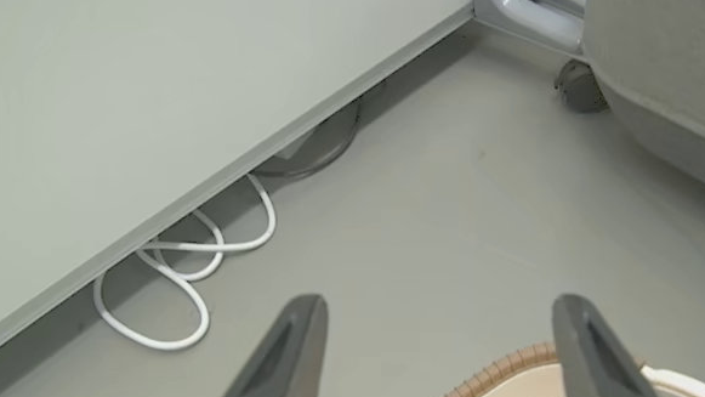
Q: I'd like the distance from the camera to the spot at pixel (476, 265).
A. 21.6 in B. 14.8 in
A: A
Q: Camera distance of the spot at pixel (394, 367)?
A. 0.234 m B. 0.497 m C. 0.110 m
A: B
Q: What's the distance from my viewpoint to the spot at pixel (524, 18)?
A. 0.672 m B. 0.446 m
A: A
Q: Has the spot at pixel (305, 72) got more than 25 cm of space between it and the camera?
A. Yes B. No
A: A
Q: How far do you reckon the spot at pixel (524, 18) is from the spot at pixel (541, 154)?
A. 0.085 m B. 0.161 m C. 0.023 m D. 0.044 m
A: B
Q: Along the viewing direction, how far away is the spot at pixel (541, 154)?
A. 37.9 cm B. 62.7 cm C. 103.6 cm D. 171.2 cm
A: B
